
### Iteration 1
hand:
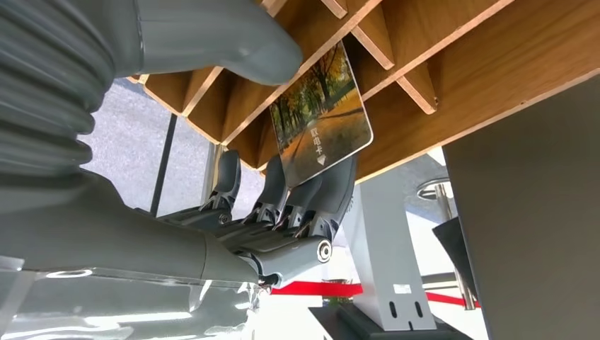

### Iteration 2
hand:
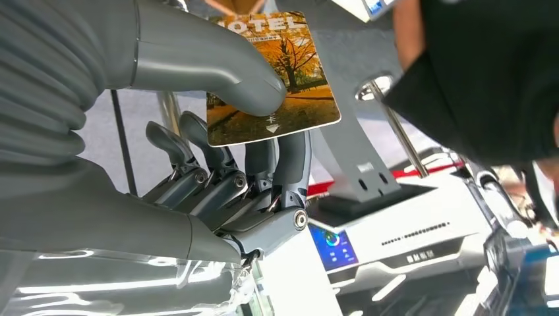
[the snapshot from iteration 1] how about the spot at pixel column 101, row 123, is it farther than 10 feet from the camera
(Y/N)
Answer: N.
